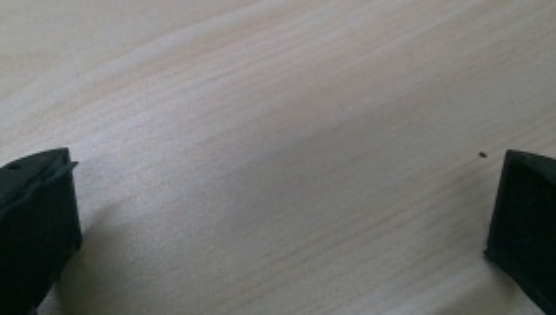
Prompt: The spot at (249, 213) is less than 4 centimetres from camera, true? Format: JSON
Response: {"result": false}

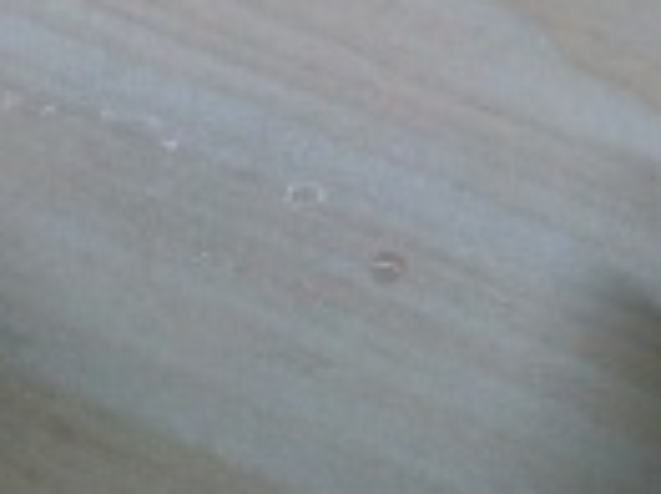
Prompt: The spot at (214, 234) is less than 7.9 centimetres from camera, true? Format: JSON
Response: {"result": false}

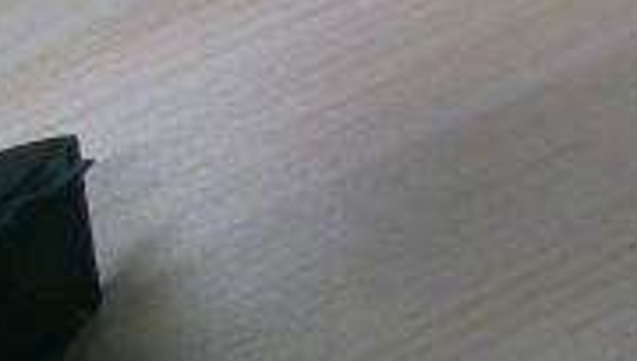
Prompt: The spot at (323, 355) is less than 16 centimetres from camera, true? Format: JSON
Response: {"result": true}

